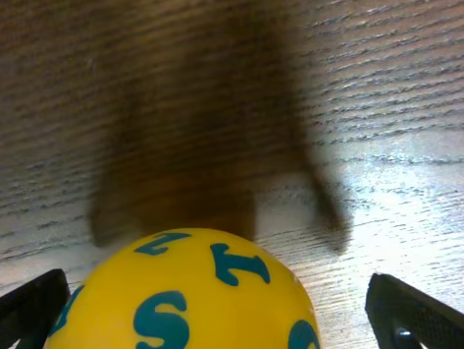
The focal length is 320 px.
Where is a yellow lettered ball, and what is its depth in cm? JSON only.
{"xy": [191, 291], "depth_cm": 5.9}
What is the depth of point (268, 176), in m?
0.09
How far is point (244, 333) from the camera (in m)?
0.06
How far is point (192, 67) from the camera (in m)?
0.08
